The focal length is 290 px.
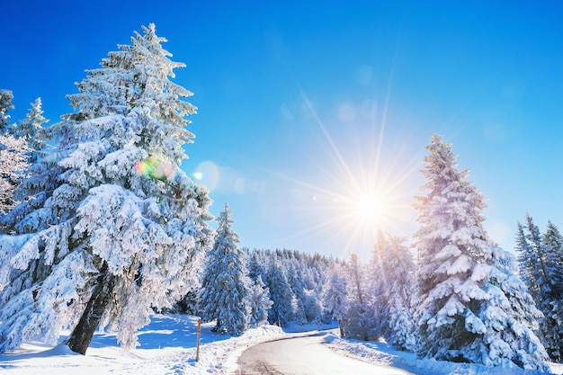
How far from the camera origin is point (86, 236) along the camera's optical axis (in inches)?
403

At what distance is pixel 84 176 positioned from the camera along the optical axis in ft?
32.2

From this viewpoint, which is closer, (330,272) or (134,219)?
(134,219)

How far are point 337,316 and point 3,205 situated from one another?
48276 mm

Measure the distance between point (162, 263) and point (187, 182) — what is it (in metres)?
3.17

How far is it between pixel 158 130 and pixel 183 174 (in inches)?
82.1

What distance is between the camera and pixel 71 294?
8.30 meters

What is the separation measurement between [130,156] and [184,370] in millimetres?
7631

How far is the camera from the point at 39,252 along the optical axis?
937cm

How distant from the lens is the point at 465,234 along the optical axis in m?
14.0

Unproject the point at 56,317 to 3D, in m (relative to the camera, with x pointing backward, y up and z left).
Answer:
(-7.96, -3.52, 6.09)

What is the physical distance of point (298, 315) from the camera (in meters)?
74.9

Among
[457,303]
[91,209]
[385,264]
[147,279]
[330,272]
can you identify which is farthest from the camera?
[330,272]

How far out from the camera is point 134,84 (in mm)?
13133

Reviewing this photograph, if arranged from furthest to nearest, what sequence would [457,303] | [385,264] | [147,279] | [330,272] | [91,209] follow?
[330,272], [385,264], [457,303], [147,279], [91,209]

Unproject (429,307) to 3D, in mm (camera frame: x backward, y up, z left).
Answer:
(-14359, -5829, -7209)

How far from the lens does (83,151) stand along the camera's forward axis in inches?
382

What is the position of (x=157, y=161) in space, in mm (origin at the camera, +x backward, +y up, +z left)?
(-11617, 1028, 4875)

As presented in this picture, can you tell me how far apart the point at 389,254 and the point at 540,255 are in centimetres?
1284

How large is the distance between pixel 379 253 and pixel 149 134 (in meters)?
28.0

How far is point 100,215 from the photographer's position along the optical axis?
9078mm

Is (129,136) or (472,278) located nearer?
(129,136)

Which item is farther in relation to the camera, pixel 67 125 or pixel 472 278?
pixel 472 278
